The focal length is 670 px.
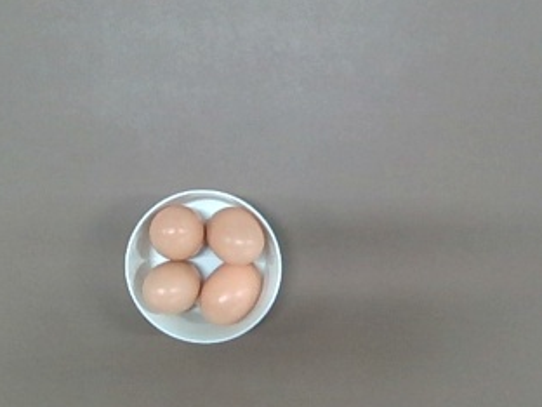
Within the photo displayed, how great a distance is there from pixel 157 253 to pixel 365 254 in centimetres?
17.0

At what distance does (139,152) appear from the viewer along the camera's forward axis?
545 mm

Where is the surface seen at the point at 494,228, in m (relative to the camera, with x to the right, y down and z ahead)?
(0.184, 0.020, 0.556)

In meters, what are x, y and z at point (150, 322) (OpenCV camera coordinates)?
(-0.102, 0.100, 0.566)

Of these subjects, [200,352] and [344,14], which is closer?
[344,14]

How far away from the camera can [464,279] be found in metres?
0.56

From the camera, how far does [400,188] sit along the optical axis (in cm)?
55.1

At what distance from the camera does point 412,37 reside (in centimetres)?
53.3

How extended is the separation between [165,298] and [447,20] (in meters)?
0.31

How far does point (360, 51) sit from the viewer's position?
1.754ft

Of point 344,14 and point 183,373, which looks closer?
point 344,14

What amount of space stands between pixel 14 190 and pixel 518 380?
451 millimetres

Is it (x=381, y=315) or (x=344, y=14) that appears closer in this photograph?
(x=344, y=14)

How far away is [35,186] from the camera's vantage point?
0.55 meters

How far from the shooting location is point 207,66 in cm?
53.6

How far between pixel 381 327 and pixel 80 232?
26.2 centimetres

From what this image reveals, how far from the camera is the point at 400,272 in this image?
56.1 centimetres

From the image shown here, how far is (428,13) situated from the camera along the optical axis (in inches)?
20.88

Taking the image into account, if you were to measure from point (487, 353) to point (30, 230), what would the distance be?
1.298ft

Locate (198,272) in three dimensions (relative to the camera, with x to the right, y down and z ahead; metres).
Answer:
(-0.057, 0.054, 0.536)

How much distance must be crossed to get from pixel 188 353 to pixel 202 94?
0.22 metres
